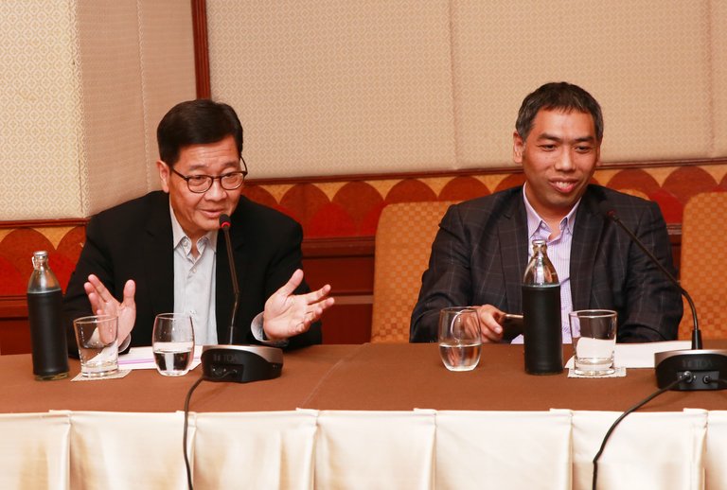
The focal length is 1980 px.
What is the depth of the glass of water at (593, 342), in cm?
341.6
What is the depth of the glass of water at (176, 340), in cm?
355.0
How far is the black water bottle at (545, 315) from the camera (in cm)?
342.8
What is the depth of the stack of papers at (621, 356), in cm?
353.7
